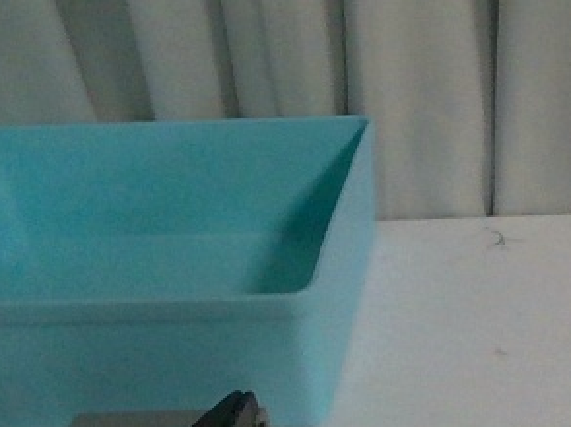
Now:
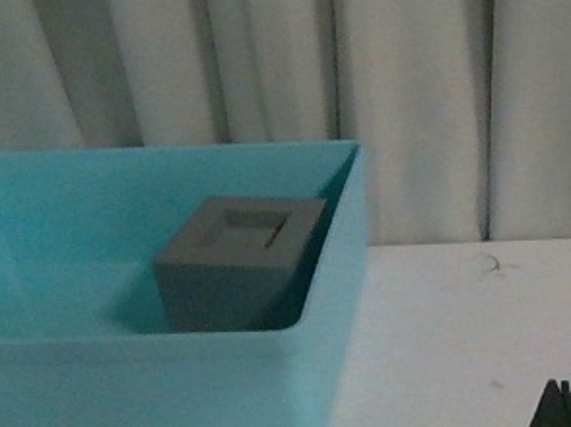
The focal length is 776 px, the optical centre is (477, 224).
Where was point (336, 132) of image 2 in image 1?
[344, 110]
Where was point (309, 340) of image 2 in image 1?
[319, 304]
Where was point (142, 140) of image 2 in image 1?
[154, 115]
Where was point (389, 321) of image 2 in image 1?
[395, 292]
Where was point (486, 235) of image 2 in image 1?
[490, 211]
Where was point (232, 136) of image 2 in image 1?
[242, 112]
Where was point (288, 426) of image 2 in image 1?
[298, 388]
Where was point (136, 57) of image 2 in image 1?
[149, 32]
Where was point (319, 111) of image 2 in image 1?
[328, 87]
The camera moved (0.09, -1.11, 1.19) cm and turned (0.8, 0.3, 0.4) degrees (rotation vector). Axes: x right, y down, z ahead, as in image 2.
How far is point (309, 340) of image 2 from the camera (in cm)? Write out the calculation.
Same point in image 1: (319, 304)
Lens distortion: small
Corrected for the turn = (319, 304) rotated by (-0.8, -0.3, -0.4) degrees = (315, 316)
Shift in y = 316 - 340 = -24 px
Pixels from centre = 316 - 224 = 92 px
Depth = (focal length * move down - pixels from centre * move ahead) / shift = (776 * (-1.11) - 92 * 1.19) / (-24) = (-861.36 - 109.48) / (-24) = -970.84 / (-24) = 40.5 cm
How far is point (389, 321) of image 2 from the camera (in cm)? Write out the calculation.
Same point in image 1: (395, 292)
Lens distortion: small
Corrected for the turn = (395, 292) rotated by (-0.8, -0.3, -0.4) degrees = (391, 304)
Shift in y = 304 - 321 = -17 px
Pixels from centre = 304 - 224 = 80 px
Depth = (focal length * move down - pixels from centre * move ahead) / shift = (776 * (-1.11) - 80 * 1.19) / (-17) = (-861.36 - 95.2) / (-17) = -956.56 / (-17) = 56.3 cm
